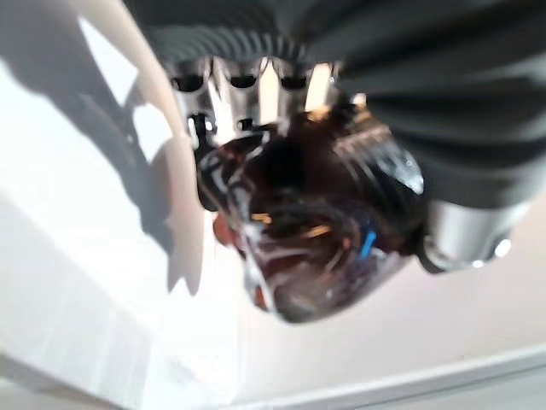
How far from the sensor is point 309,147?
0.272 ft

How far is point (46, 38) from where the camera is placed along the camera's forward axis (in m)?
0.076

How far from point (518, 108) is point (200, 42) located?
0.240 ft

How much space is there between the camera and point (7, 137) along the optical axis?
6.2cm

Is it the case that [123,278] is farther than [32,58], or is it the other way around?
[123,278]

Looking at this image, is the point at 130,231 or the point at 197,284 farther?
the point at 197,284

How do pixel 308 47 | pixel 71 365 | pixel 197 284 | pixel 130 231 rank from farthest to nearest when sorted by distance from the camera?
pixel 197 284, pixel 130 231, pixel 71 365, pixel 308 47

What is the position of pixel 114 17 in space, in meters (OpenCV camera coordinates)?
(-0.070, -0.086, 0.113)

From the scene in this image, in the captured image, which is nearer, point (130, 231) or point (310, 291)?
point (310, 291)

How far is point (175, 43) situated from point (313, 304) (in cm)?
8.6

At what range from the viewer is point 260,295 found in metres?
0.089

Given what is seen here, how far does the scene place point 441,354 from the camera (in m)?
0.112

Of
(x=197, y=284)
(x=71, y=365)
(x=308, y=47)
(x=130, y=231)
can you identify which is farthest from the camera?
(x=197, y=284)

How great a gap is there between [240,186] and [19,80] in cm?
6.1

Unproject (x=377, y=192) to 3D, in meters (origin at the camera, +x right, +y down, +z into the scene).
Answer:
(0.029, -0.008, 0.079)

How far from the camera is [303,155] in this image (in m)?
0.082

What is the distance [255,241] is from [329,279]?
2.6 centimetres

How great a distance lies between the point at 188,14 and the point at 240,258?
0.221 ft

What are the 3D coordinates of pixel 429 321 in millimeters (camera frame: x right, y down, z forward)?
(68, 46, 121)

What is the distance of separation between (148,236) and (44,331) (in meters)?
0.050

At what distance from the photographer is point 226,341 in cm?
13.4

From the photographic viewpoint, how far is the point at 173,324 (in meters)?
0.123

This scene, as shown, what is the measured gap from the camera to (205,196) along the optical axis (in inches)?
3.87
